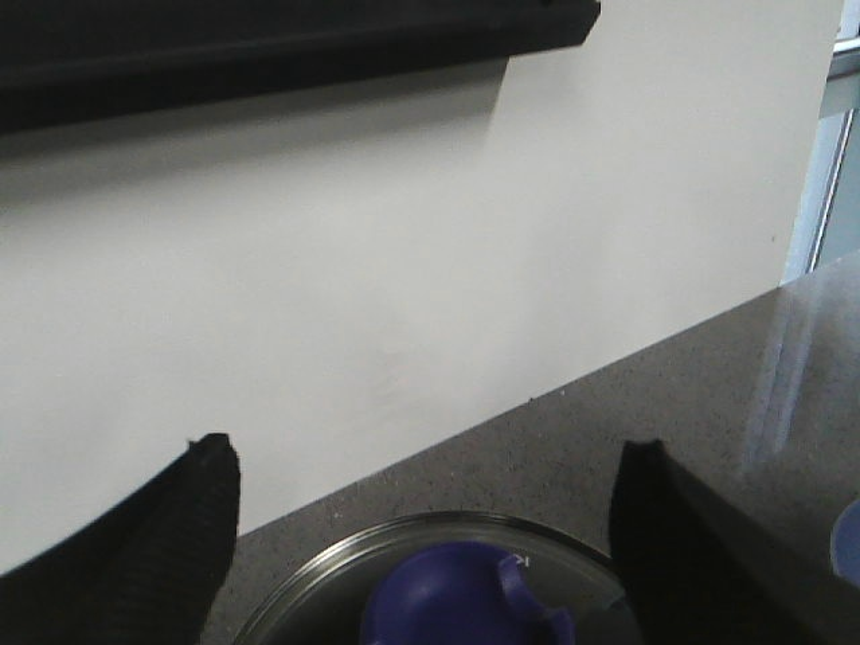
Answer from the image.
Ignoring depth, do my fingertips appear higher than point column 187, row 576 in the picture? Yes.
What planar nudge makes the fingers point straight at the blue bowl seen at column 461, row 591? Slide 0.4 in to the right and 3.1 in down.
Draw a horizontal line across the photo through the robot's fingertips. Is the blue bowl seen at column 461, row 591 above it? No.
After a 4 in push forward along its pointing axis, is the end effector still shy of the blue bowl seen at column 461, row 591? No.
